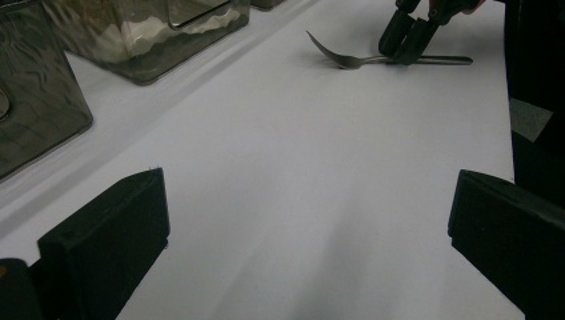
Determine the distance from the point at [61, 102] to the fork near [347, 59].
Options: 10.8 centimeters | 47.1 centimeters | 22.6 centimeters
22.6 centimeters
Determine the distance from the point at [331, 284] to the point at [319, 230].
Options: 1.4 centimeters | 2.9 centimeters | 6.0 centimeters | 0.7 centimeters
2.9 centimeters
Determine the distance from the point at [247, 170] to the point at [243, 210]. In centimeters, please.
2.8 centimeters
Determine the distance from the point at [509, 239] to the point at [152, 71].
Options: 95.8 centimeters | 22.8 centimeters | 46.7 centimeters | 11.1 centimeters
22.8 centimeters
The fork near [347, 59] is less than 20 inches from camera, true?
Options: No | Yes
Yes
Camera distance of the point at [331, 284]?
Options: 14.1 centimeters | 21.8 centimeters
14.1 centimeters
